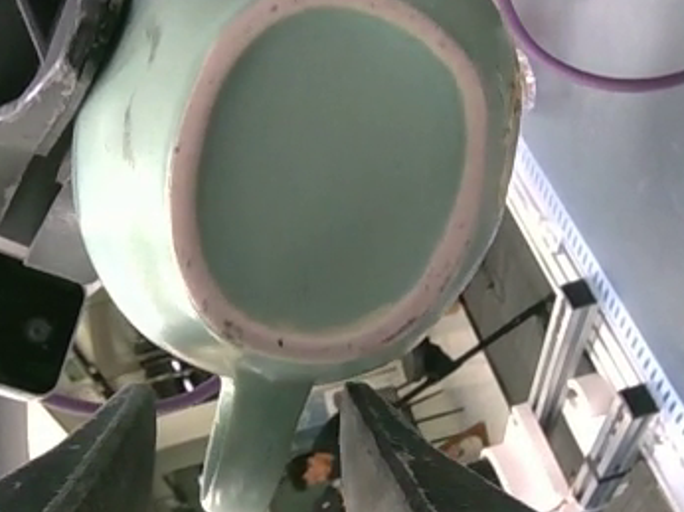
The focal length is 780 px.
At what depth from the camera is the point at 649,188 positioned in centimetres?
62.4

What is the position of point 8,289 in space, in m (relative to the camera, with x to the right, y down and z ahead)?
(-0.105, 0.011, 0.236)

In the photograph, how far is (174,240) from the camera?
103 millimetres

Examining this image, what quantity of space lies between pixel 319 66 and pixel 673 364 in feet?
2.069

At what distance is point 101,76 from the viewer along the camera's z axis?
0.127 meters

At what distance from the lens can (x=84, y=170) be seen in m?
0.127

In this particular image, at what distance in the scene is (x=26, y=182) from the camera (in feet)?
0.617

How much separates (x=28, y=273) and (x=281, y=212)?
16.1 centimetres

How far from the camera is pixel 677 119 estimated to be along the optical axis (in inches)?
22.12

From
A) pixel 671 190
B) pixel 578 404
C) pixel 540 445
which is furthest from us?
pixel 540 445

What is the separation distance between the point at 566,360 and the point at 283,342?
78.4 cm

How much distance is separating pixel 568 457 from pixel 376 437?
88.0 centimetres

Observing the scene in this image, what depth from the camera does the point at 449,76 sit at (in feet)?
0.344

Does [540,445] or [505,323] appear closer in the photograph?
[540,445]

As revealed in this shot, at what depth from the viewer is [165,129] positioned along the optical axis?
10.3 cm

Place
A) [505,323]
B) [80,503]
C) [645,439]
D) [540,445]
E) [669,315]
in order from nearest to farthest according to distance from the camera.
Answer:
1. [80,503]
2. [669,315]
3. [645,439]
4. [540,445]
5. [505,323]

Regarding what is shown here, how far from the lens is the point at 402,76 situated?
104 mm

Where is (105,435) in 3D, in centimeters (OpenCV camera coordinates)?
(-3.3, 2.5, 10.5)

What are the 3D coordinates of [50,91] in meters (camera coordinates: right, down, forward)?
(-0.053, -0.030, 0.138)

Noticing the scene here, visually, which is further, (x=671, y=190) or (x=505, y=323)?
(x=505, y=323)

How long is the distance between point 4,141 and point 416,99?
0.107 meters

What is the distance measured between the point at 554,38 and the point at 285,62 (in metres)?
0.667

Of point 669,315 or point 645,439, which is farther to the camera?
point 645,439
